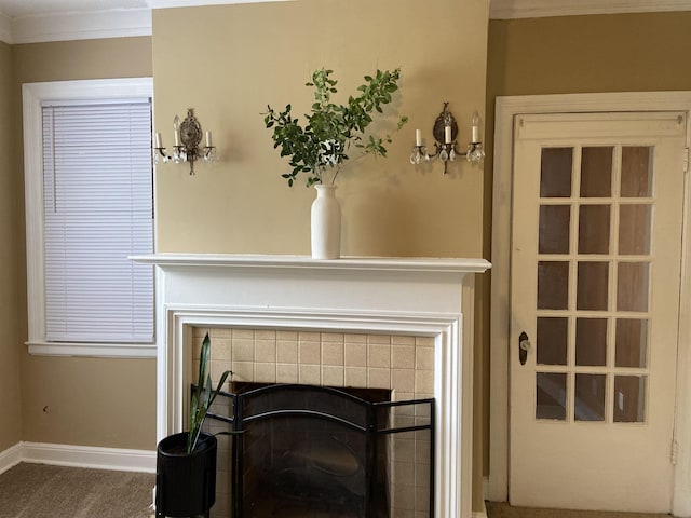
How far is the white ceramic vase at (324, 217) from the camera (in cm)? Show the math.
Edge pixels: (326, 184), (326, 259)
True size ≈ 31.1 cm
Size in pixels = 259 − 184 = 75 px
Focal length ≈ 460 px
Distance = focal length × true size ÷ size in pixels = 460 × 31.1 ÷ 75 = 190.7 cm
